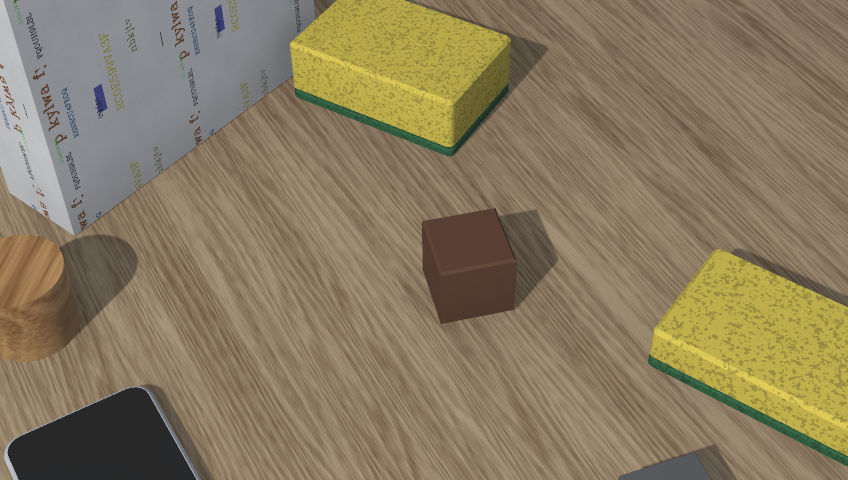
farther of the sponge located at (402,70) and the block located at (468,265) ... the sponge
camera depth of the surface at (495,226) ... 24.6 inches
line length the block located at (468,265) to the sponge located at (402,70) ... 6.0 inches
